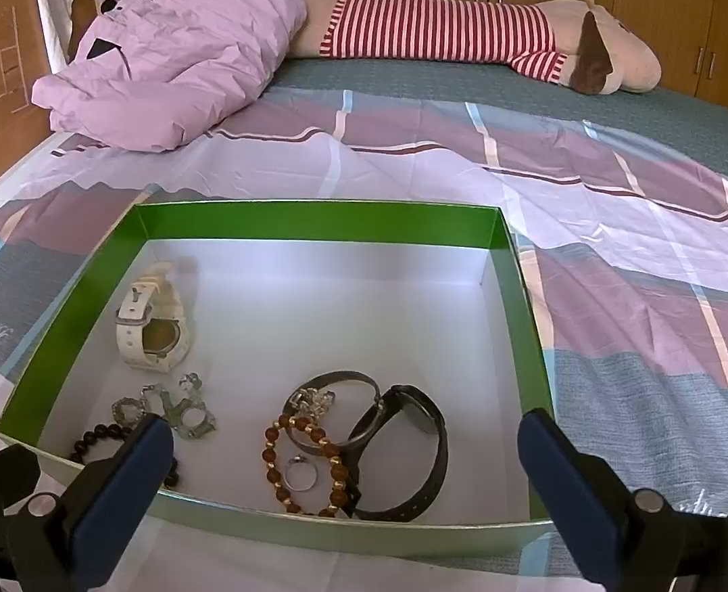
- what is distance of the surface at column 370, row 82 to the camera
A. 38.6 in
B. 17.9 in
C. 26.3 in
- C
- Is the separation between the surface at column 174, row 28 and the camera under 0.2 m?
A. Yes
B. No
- B
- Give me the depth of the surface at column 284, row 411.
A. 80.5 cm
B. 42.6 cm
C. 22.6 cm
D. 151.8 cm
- C
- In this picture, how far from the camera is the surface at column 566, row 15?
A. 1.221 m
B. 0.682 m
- B
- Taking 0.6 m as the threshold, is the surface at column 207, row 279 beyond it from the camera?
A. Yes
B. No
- B
